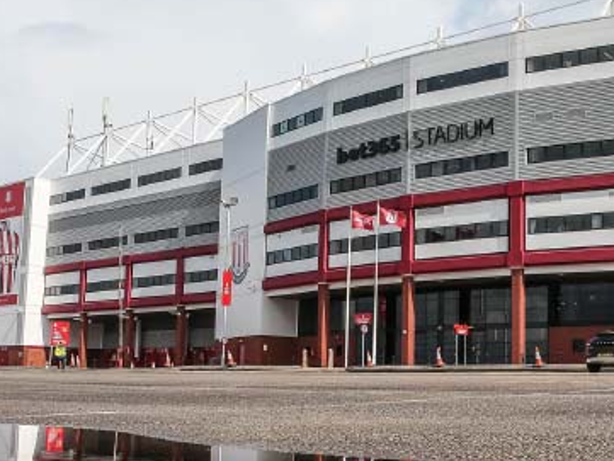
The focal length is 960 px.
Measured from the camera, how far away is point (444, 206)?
5251cm

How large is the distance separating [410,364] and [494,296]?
7043mm

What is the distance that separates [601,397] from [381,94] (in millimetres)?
48319

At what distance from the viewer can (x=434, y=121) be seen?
53.5 meters

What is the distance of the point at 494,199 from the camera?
50346 millimetres

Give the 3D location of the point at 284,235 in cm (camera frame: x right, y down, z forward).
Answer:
(-140, 33, 6215)

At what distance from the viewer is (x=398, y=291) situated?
59.8m

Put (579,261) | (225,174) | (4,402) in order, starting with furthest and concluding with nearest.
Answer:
(225,174), (579,261), (4,402)

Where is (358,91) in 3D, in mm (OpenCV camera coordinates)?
(3113, -8446, 58043)

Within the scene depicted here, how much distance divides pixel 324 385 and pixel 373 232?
119 feet

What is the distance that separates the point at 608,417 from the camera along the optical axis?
6.26 meters

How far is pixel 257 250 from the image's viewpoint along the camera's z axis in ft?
213

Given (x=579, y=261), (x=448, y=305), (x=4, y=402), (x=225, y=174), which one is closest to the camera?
(x=4, y=402)

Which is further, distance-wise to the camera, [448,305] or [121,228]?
[121,228]

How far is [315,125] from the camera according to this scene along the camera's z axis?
199ft

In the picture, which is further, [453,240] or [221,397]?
[453,240]

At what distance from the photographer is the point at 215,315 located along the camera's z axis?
7481cm

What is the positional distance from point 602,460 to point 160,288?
7341 centimetres

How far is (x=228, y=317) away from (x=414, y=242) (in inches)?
741

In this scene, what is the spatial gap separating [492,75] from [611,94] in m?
6.85

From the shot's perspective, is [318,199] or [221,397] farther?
[318,199]

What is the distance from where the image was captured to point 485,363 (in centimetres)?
5495

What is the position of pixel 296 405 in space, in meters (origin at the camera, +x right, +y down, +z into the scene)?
(-0.08, 1.45, 7.93)
